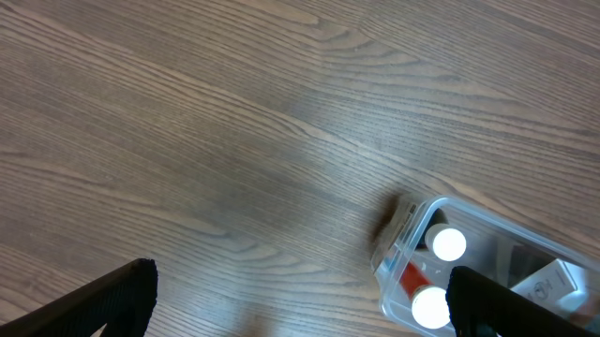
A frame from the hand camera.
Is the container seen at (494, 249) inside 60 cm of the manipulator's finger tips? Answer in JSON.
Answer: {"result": true}
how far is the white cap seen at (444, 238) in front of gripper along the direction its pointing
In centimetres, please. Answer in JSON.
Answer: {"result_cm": 14.1}
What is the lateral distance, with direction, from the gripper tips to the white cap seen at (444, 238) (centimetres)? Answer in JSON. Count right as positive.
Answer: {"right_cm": 12.5}
